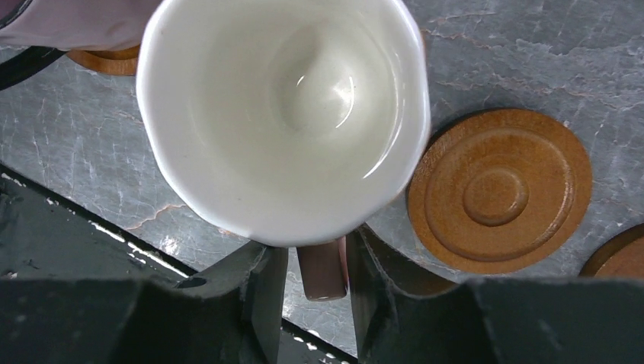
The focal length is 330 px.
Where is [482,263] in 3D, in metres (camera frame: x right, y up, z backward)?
(0.107, -0.055, -0.220)

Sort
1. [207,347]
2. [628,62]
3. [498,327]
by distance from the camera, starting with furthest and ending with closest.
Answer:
[628,62] > [207,347] > [498,327]

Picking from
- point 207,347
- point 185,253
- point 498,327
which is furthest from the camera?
point 185,253

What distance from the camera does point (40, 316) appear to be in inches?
1.26

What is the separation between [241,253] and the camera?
9.7 cm

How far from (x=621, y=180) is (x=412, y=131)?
0.666 feet

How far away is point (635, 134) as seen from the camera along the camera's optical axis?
19.9 centimetres

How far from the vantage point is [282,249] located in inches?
4.82

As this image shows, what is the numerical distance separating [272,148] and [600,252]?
0.238 metres

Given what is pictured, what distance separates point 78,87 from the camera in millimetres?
217

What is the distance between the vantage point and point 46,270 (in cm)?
25.8

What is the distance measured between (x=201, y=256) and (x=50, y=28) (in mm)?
168

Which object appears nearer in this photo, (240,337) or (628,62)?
(240,337)

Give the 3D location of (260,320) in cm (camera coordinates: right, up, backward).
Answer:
(-1.5, -3.4, -8.2)

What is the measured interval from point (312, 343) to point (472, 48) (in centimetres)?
24.1

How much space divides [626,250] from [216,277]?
259 mm

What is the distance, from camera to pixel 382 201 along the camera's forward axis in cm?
9.5

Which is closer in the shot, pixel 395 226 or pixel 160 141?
pixel 160 141

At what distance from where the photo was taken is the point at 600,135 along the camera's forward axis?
20.1 cm

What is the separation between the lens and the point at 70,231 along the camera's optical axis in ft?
0.819

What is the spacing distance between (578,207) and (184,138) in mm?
227

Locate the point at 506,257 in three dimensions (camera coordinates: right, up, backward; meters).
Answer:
(0.122, -0.050, -0.217)

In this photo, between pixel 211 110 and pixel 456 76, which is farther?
pixel 456 76
